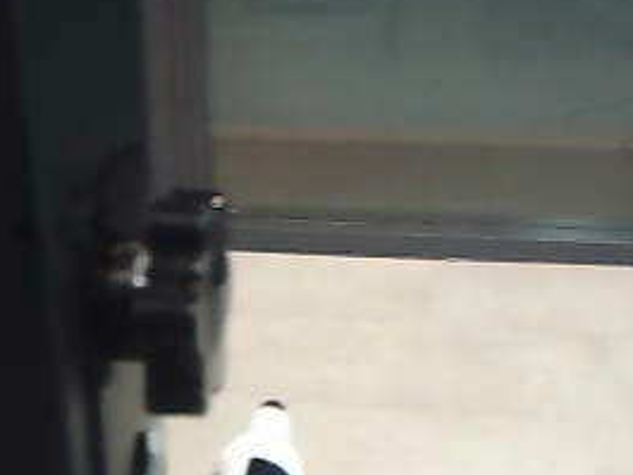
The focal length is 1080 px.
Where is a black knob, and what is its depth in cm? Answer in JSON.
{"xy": [168, 278], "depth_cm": 10.2}
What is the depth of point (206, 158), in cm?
221.3
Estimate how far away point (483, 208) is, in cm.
216.1
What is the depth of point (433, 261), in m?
2.217
